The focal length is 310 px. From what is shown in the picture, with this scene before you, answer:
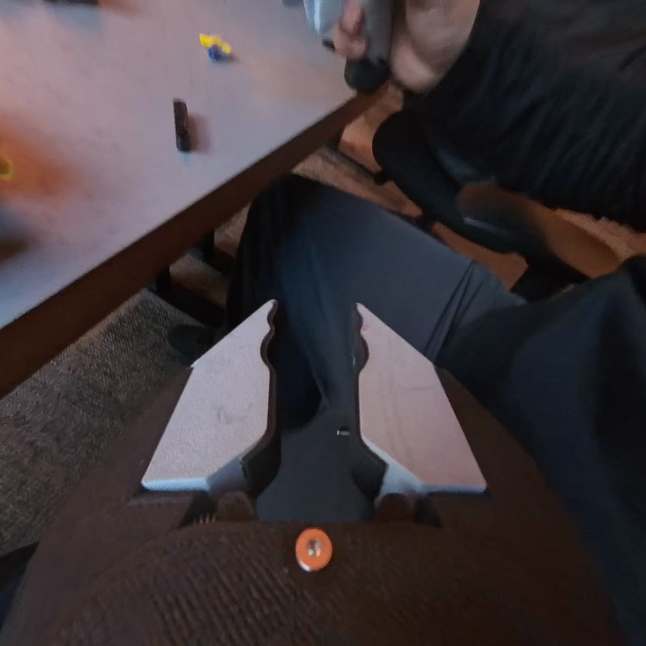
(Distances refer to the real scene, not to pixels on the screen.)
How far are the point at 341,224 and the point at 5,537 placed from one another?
0.786 m

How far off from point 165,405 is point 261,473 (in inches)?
1.22

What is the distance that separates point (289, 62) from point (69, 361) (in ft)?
2.539

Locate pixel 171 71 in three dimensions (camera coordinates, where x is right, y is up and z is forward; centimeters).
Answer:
(-10.6, 17.4, 21.9)

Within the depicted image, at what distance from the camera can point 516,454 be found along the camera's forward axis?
69 mm

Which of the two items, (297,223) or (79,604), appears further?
(297,223)

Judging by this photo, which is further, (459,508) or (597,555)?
(597,555)

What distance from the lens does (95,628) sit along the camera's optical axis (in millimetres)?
39

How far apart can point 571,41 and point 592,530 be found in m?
0.897

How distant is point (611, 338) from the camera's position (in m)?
0.169

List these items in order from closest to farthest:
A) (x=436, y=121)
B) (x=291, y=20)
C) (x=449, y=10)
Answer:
(x=449, y=10), (x=436, y=121), (x=291, y=20)

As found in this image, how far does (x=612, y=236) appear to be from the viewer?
2206 millimetres

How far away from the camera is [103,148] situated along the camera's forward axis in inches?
6.28

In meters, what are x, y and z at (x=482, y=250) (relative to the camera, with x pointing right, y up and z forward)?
(0.723, 0.327, 1.440)

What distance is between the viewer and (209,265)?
3.171 feet

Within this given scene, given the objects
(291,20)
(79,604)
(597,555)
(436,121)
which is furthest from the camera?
(291,20)

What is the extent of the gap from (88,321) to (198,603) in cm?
13.3

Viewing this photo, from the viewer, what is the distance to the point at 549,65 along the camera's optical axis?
274 millimetres

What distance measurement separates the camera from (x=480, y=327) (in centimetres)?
27.0

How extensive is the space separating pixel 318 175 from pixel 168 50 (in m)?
1.270

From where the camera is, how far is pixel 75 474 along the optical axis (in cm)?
60.2

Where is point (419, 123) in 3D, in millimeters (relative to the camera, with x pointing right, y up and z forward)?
(250, 520, 836)
